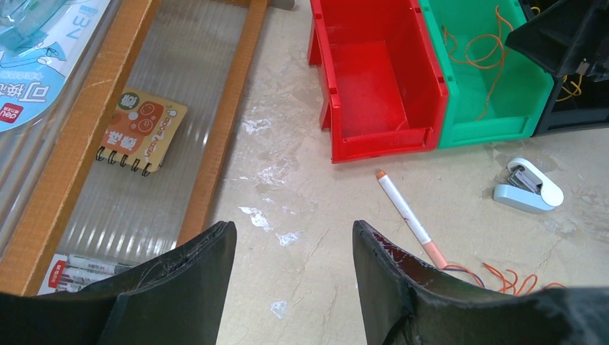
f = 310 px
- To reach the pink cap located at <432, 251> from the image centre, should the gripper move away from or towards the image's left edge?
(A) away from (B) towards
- (A)
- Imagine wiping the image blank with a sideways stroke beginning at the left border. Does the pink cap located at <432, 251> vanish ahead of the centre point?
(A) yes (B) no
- (B)
